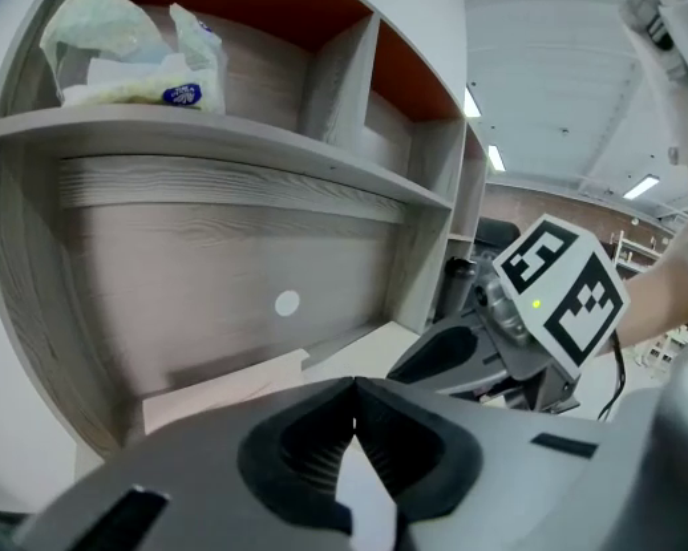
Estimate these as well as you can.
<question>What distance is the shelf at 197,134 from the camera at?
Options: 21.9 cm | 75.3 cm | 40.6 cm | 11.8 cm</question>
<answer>11.8 cm</answer>
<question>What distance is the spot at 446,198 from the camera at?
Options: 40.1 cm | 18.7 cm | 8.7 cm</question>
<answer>40.1 cm</answer>
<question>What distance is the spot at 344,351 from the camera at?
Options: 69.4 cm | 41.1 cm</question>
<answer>41.1 cm</answer>
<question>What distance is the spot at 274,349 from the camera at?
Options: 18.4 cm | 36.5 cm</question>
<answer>36.5 cm</answer>
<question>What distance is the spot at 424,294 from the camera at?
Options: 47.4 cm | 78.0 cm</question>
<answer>47.4 cm</answer>
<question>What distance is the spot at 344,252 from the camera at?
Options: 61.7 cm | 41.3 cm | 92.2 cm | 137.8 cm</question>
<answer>41.3 cm</answer>
